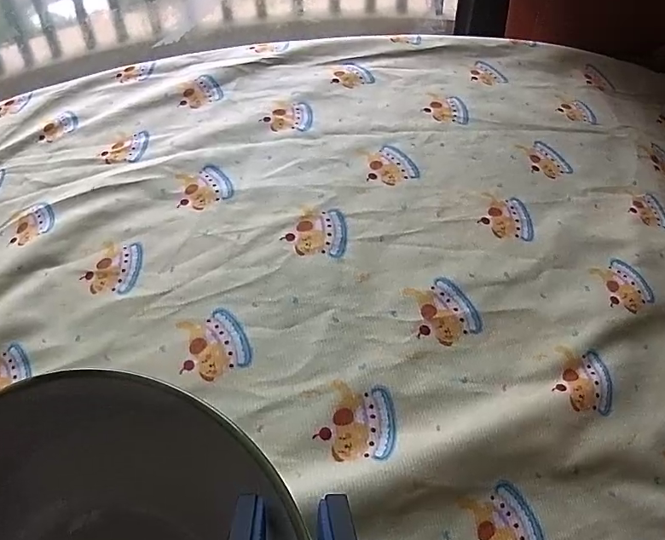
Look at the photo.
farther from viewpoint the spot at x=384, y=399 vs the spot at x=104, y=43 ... spot at x=104, y=43
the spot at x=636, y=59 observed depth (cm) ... 46
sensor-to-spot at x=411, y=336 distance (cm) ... 26
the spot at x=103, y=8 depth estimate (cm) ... 55
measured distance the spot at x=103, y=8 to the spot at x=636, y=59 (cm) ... 60
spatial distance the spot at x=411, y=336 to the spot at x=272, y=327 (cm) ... 7
